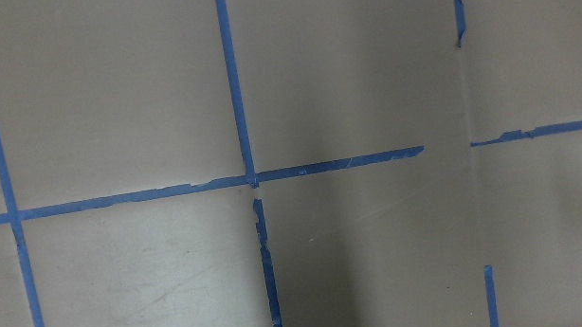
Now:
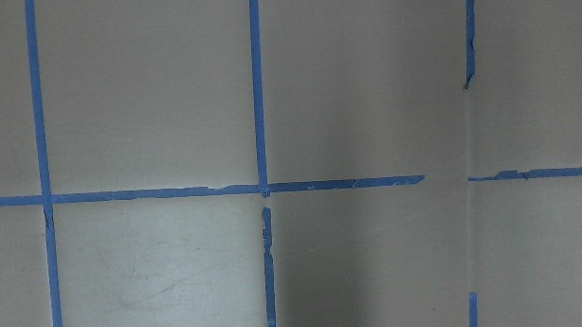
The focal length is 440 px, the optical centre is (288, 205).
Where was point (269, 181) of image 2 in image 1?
[257, 170]
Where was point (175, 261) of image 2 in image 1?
[165, 268]
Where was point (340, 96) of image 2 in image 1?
[324, 68]
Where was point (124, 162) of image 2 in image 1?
[95, 167]
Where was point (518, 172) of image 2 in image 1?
[524, 132]
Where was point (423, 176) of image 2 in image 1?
[422, 147]
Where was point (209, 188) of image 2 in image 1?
[192, 184]
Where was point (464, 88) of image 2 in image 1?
[457, 47]
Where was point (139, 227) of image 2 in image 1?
[121, 235]
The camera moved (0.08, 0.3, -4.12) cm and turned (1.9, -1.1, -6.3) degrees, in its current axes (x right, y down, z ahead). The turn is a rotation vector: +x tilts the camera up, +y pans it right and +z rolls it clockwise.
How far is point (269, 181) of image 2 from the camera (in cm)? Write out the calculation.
Match in image 1: (257, 170)
Lens distortion: small
With the camera's turn undone = (257, 170) rotated by (-1.9, 1.1, 6.3) degrees = (269, 182)
Shift in y = 182 - 181 = 1 px, too small to triangulate
Estimated depth ≈ 49.9 cm
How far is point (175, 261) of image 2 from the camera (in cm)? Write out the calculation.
Match in image 1: (165, 268)
Lens distortion: small
With the camera's turn undone = (165, 268) rotated by (-1.9, 1.1, 6.3) degrees = (167, 269)
Shift in x = 167 - 175 = -8 px, too small to triangulate
Estimated depth ≈ 49.8 cm
